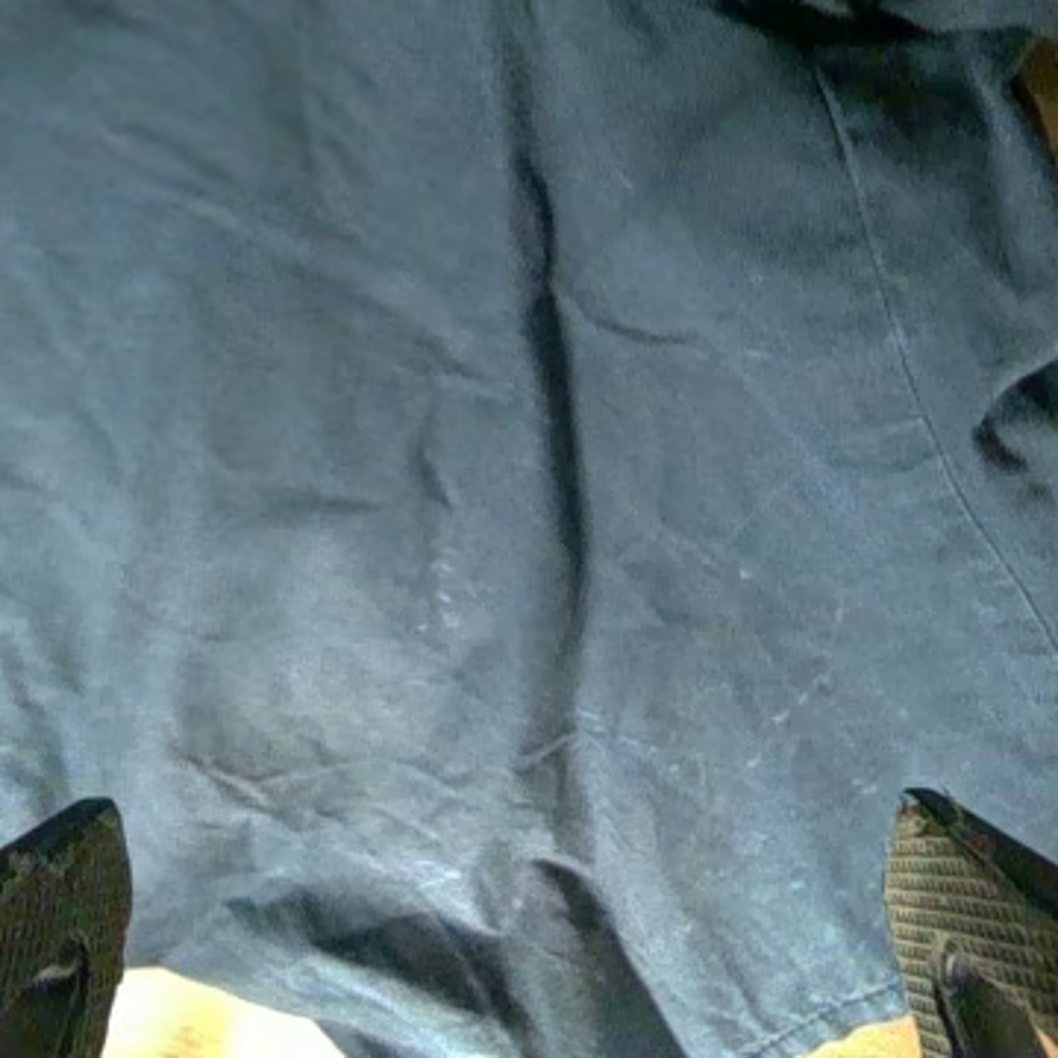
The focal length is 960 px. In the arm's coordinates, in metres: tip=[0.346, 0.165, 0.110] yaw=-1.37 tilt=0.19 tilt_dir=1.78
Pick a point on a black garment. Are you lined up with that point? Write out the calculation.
Black garment: pixel (395, 412)
Where the gripper would land: (611, 451)
Offset right in the image: about -0.049 m
Offset up in the image: about 0.005 m
Image right, in the arm's axes = (cos(yaw), sin(yaw)) = (cos(-1.37), sin(-1.37)) = (0.199, -0.980)
Image up, in the arm's axes = (-sin(yaw), cos(yaw)) = (0.980, 0.199)
Move = offset right * image right + offset up * image up = -0.049 * (0.199, -0.980) + 0.005 * (0.980, 0.199) = (-0.005, 0.049) m
New position = tip + move = (0.346, 0.165) + (-0.005, 0.049) = (0.341, 0.214) m
Distance to move = sqrt((-0.005)^2 + 0.049^2) = 0.049 m
Lined up (within 0.02 m)? 0.049 >= 0.02, so no
